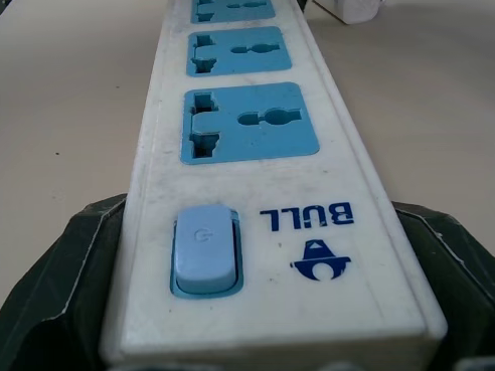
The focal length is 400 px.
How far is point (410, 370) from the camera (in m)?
0.064
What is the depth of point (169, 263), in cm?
6.9
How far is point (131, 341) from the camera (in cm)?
6.0
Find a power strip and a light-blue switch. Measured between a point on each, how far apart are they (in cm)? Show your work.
Power strip: pixel (268, 266), depth ≈ 6.8 cm
Light-blue switch: pixel (204, 262), depth ≈ 6.6 cm
Offset in the image plane ≈ 1.1 cm
Depth offset = 6.8 - 6.6 = 0.2 cm
Straight-line distance = √(offset in the image plane² + depth offset²) = √(1.1² + 0.2²) = 1.1 cm
